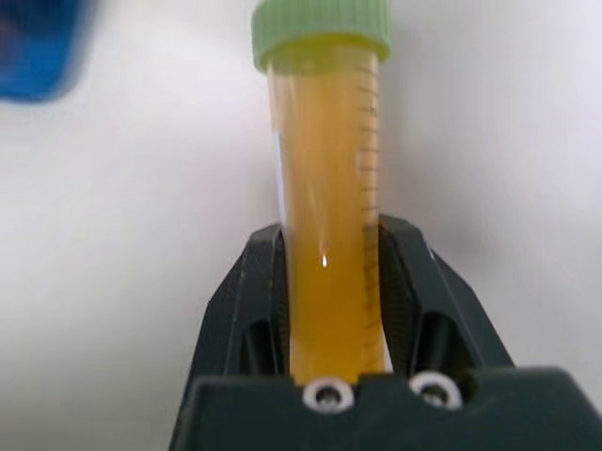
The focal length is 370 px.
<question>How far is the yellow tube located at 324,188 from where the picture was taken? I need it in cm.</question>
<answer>8.4</answer>
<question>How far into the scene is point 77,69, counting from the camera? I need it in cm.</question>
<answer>13.4</answer>
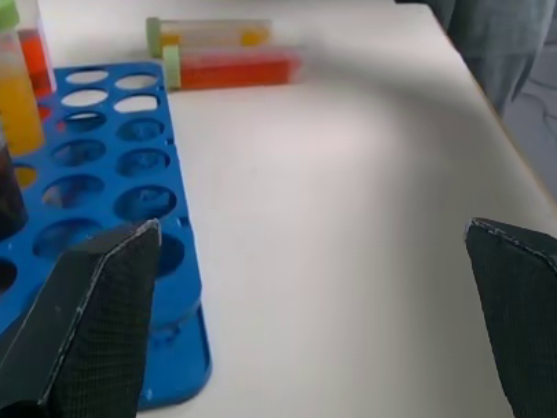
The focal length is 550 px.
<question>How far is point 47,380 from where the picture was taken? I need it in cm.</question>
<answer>5.9</answer>
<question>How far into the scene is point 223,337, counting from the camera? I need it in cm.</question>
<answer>23.7</answer>
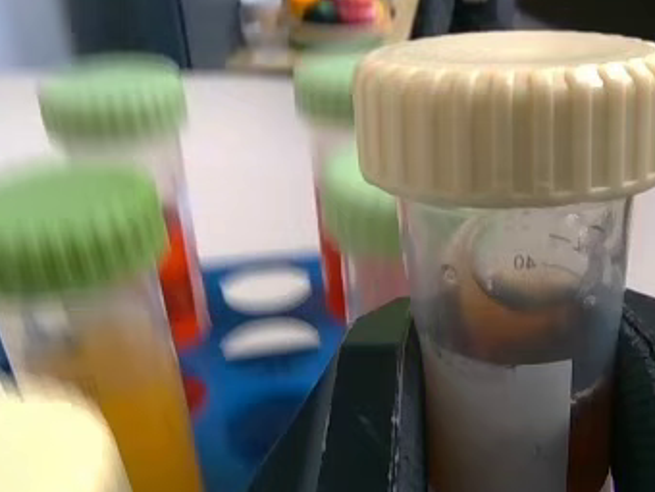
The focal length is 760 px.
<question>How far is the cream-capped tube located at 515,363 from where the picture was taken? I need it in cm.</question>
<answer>7.4</answer>
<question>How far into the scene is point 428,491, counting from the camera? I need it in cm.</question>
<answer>8.5</answer>
